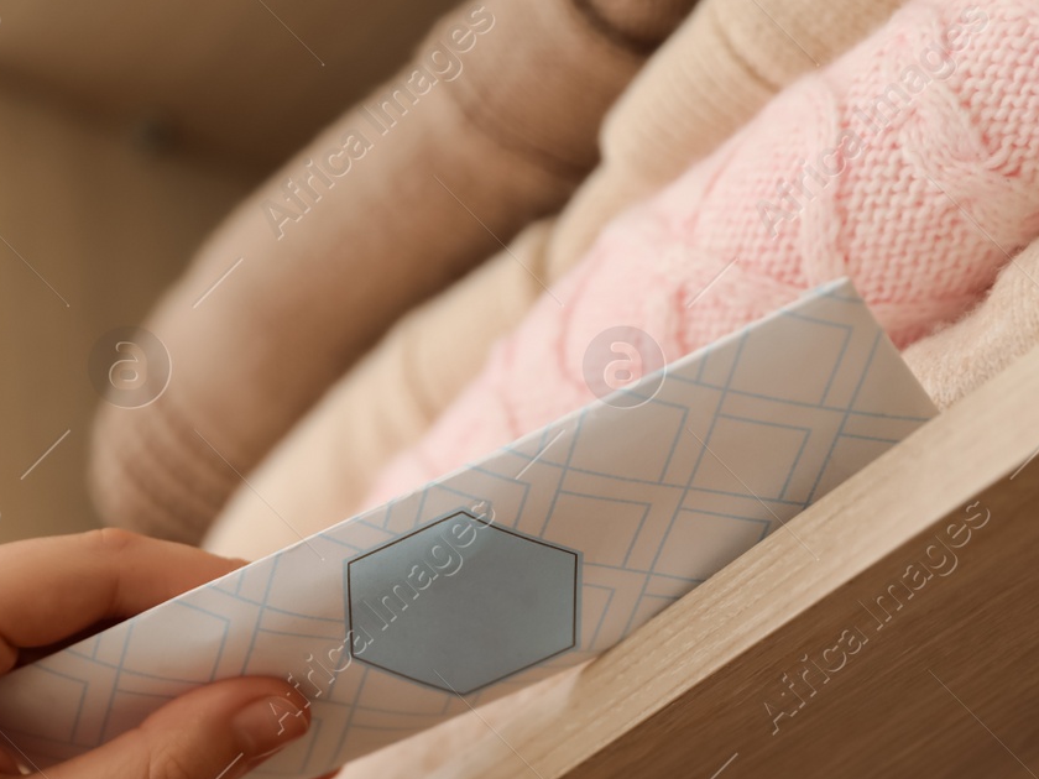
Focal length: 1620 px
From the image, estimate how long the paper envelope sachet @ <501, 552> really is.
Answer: 0.145 m.
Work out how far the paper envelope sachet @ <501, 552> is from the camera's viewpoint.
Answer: 0.241 m.
